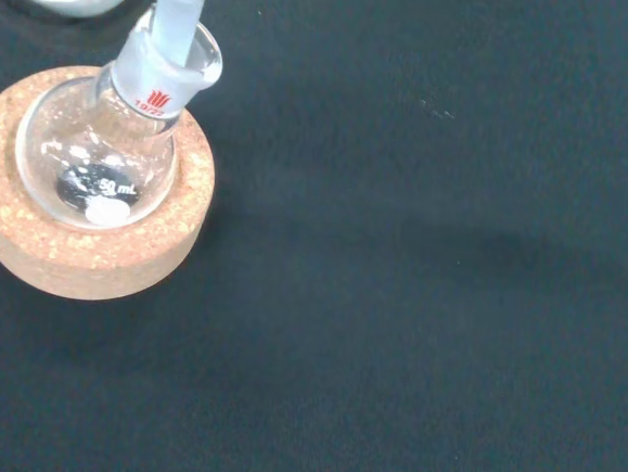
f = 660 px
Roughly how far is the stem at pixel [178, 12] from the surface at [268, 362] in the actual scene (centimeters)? 12.9 centimeters.
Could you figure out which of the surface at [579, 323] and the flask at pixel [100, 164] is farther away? The surface at [579, 323].
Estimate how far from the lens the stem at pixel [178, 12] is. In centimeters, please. 16.3 centimeters.
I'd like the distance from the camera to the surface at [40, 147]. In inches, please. 8.2 inches.
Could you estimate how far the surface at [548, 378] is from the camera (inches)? 10.9 inches.
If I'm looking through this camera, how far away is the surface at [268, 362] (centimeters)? 24.2 centimeters.
